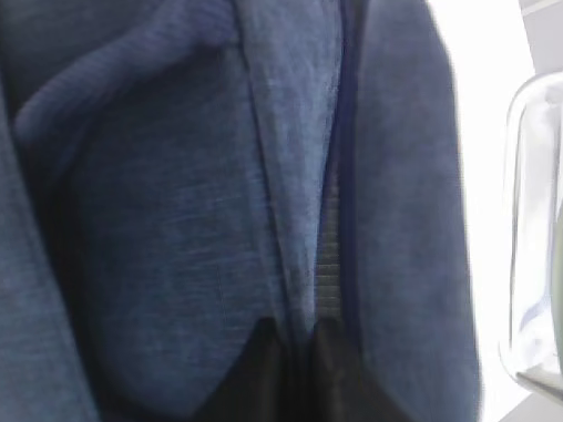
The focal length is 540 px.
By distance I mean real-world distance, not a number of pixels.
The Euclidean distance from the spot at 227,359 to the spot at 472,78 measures 54 cm.
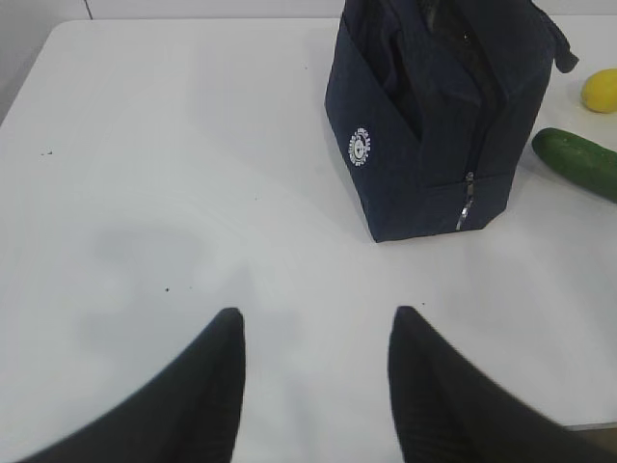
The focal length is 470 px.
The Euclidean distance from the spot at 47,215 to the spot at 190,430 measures 39 cm.
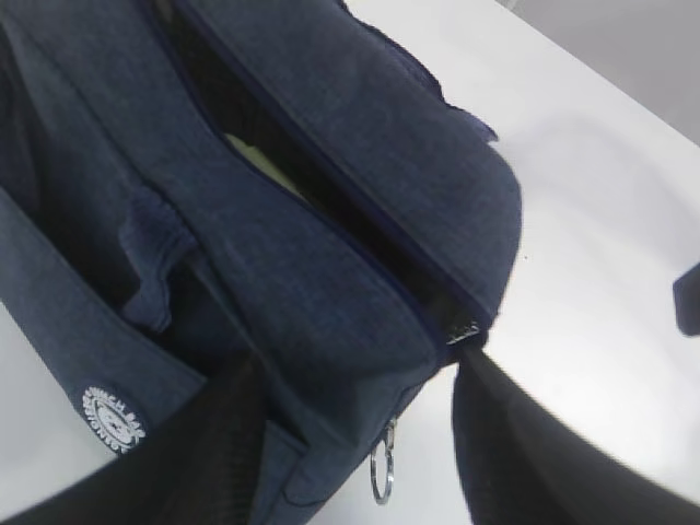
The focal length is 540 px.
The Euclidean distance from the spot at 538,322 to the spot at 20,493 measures 32 cm.
